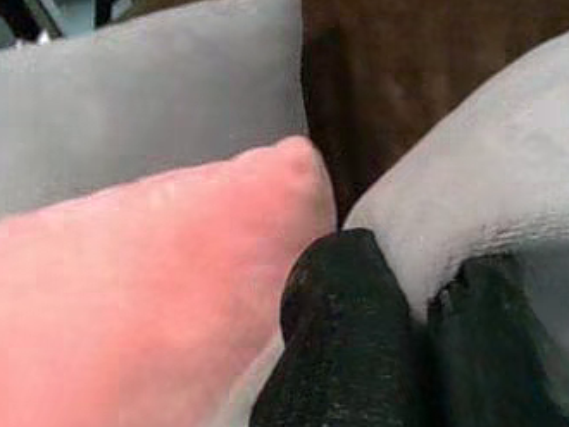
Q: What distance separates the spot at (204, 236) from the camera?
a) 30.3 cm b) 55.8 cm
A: a
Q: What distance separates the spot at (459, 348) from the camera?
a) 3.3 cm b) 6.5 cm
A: b
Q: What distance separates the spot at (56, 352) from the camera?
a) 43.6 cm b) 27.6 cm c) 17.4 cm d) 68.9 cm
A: b
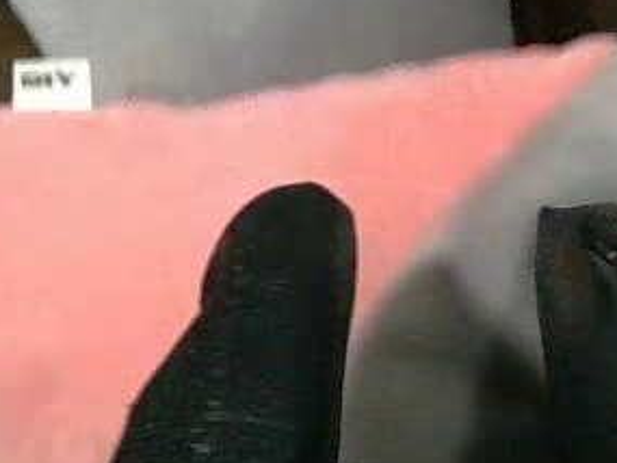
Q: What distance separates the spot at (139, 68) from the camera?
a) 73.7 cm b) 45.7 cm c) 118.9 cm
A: b
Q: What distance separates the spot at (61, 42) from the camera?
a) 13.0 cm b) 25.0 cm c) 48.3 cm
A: c
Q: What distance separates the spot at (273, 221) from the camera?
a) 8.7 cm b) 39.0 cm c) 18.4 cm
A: a
